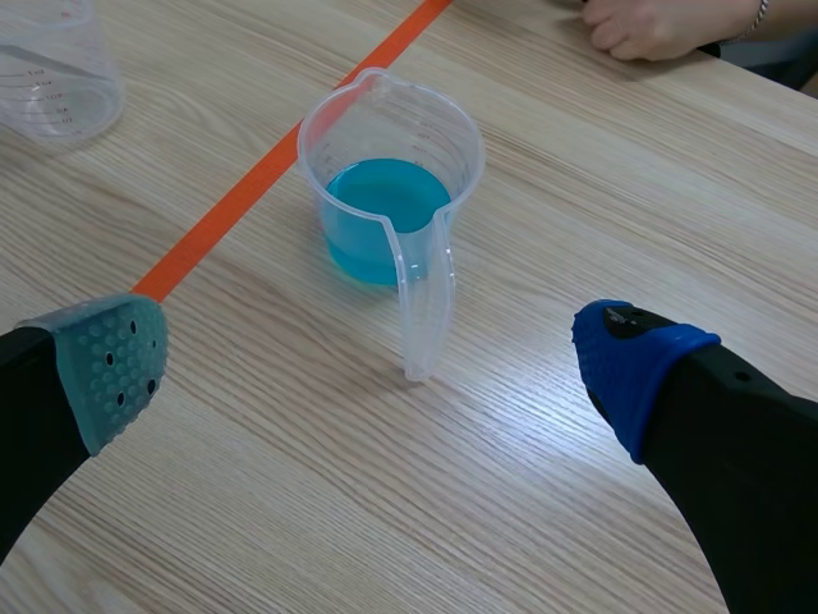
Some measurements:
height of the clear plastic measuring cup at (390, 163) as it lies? The clear plastic measuring cup at (390, 163) stands 8.7 cm high.
